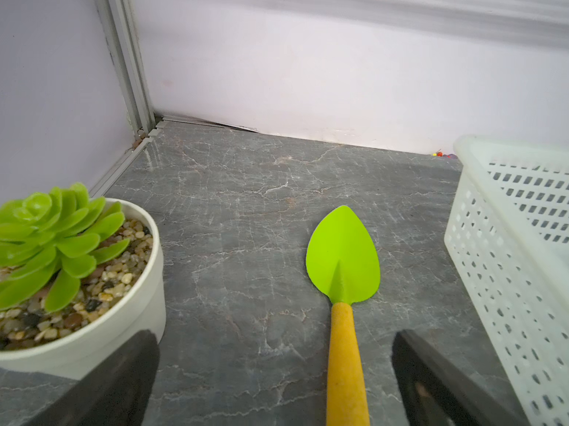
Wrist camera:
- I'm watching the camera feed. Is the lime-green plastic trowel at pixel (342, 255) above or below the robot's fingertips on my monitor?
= above
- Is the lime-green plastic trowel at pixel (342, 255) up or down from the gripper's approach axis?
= down
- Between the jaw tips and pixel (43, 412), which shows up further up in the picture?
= the jaw tips
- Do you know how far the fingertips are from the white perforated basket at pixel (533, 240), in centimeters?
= 16.7
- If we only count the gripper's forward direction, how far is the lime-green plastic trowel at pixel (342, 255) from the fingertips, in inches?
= 5.4
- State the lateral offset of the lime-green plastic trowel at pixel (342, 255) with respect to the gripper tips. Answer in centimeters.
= 7.4 right
